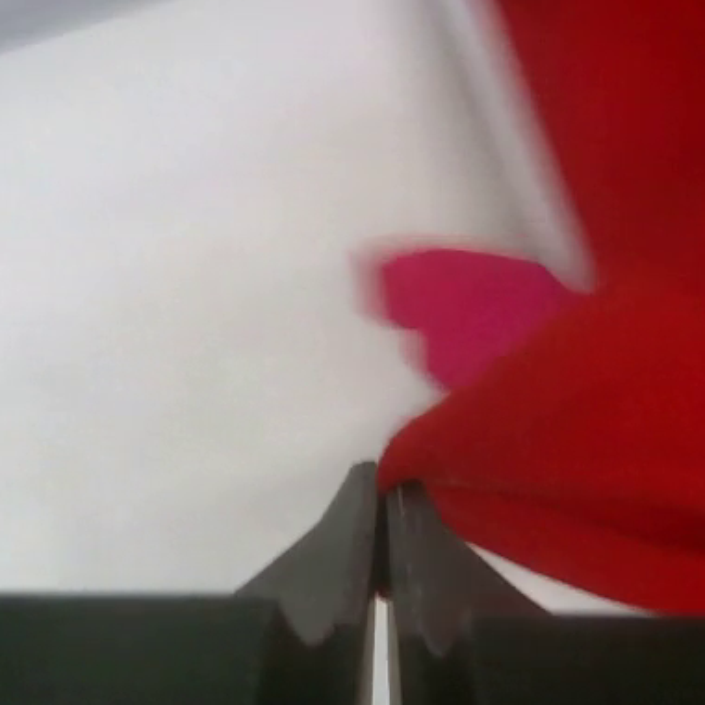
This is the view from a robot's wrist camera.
* **the pink shirt near (x=470, y=308) distance from lens:** 0.461 m.
* **side offset the pink shirt near (x=470, y=308):** Right by 0.056 m.
